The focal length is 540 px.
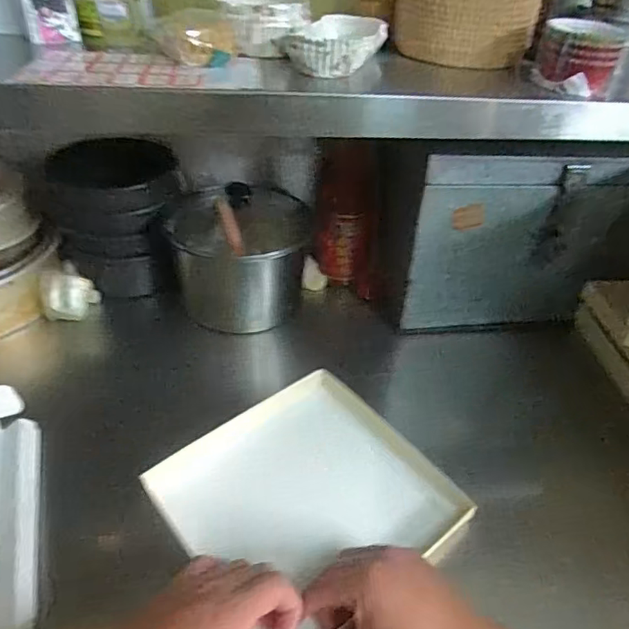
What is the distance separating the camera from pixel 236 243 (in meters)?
0.760

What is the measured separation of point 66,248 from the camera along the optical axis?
0.724 meters

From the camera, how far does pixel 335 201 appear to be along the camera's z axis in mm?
747

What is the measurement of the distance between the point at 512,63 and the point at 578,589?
1.802 feet

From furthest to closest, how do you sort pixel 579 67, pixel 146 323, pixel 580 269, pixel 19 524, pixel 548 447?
1. pixel 146 323
2. pixel 580 269
3. pixel 548 447
4. pixel 579 67
5. pixel 19 524

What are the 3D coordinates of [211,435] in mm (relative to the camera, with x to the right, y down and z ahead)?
(-105, 125, 550)

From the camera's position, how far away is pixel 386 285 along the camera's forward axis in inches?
30.49

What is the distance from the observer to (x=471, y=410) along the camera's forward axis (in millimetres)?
698

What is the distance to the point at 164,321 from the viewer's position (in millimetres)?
759

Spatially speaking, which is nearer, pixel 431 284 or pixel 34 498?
pixel 34 498

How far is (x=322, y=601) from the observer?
1.276ft

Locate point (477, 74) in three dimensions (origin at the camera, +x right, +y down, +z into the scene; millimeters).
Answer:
(174, -254, 574)

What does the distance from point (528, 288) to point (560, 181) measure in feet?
0.479

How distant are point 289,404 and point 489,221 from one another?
1.040ft

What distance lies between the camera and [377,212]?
0.756m

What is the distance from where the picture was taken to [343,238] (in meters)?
0.757

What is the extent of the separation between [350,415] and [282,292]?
0.724ft

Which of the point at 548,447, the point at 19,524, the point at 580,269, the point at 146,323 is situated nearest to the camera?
the point at 19,524

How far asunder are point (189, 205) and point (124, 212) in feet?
0.278

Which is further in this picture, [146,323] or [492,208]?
[146,323]

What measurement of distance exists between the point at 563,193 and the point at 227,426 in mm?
461

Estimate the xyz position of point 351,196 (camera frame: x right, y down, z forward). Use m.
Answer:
(0.052, -0.162, 0.749)

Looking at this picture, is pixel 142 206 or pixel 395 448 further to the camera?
pixel 142 206
